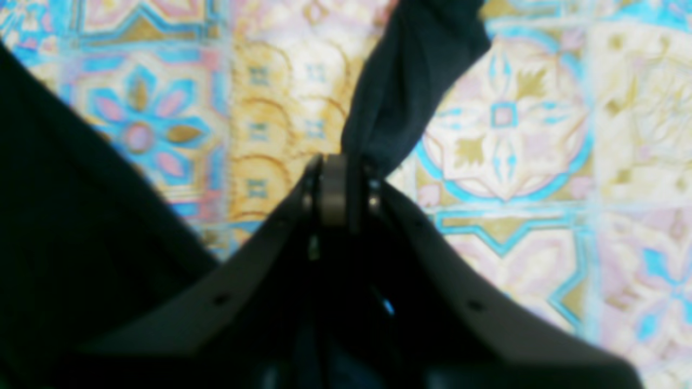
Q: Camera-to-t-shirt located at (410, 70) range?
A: It's about 5.1 inches away.
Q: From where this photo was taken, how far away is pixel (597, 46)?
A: 5.6 inches, roughly.
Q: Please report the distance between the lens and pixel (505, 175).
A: The depth is 5.6 inches.
